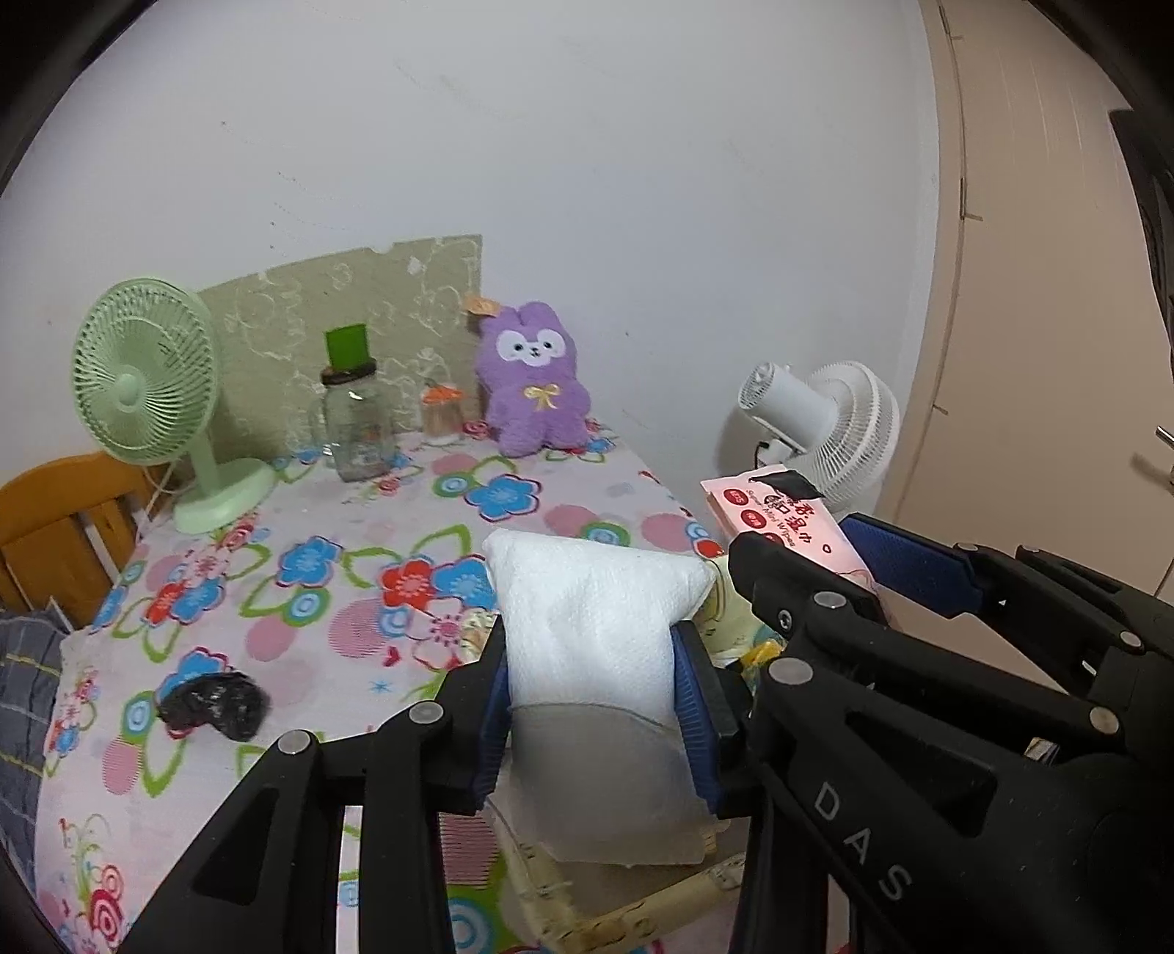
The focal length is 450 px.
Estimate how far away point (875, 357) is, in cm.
88.9
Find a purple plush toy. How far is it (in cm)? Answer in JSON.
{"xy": [540, 405], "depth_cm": 54.0}
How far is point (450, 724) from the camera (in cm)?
7.0
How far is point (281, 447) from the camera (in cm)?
56.5
